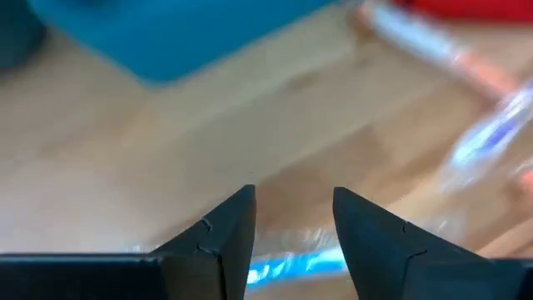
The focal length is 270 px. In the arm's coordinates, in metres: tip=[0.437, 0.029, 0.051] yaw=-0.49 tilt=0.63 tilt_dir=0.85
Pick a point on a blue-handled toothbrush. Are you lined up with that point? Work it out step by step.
Blue-handled toothbrush: pixel (291, 266)
Spot straight below the gripper: (277, 205)
Error right in the picture ≈ 0.008 m
Error up in the picture ≈ -0.030 m
Picture right, in the arm's axes = (cos(yaw), sin(yaw)) = (cos(-0.49), sin(-0.49)) = (0.882, -0.471)
Picture up, in the arm's axes = (-sin(yaw), cos(yaw)) = (0.471, 0.882)
Move = error right * picture right + error up * picture up = 0.008 * (0.882, -0.471) + (-0.030) * (0.471, 0.882) = (-0.007, -0.030) m
Target = tip + move = (0.437, 0.029) + (-0.007, -0.030) = (0.430, -0.001) m
Length of the move = sqrt((-0.007)^2 + (-0.030)^2) = 0.031 m
Lined up (within 0.02 m)? 0.031 >= 0.02, so no
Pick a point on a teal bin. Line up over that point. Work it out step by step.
Teal bin: pixel (167, 34)
Spot straight below the gripper: (277, 205)
Error right in the picture ≈ -0.054 m
Error up in the picture ≈ 0.067 m
Picture right, in the arm's axes = (cos(yaw), sin(yaw)) = (cos(-0.49), sin(-0.49)) = (0.882, -0.471)
Picture up, in the arm's axes = (-sin(yaw), cos(yaw)) = (0.471, 0.882)
Move = error right * picture right + error up * picture up = -0.054 * (0.882, -0.471) + 0.067 * (0.471, 0.882) = (-0.016, 0.085) m
Target = tip + move = (0.437, 0.029) + (-0.016, 0.085) = (0.421, 0.114) m
Length of the move = sqrt((-0.016)^2 + 0.085^2) = 0.086 m
Lined up before the move (within 0.02 m)? 0.086 >= 0.02, so no
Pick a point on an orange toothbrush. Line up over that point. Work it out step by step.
Orange toothbrush: pixel (450, 50)
Spot straight below the gripper: (277, 205)
Error right in the picture ≈ 0.105 m
Error up in the picture ≈ 0.092 m
Picture right, in the arm's axes = (cos(yaw), sin(yaw)) = (cos(-0.49), sin(-0.49)) = (0.882, -0.471)
Picture up, in the arm's axes = (-sin(yaw), cos(yaw)) = (0.471, 0.882)
Move = error right * picture right + error up * picture up = 0.105 * (0.882, -0.471) + 0.092 * (0.471, 0.882) = (0.136, 0.032) m
Target = tip + move = (0.437, 0.029) + (0.136, 0.032) = (0.573, 0.061) m
Length of the move = sqrt(0.136^2 + 0.032^2) = 0.140 m
Lined up before the move (within 0.02 m)? 0.140 >= 0.02, so no
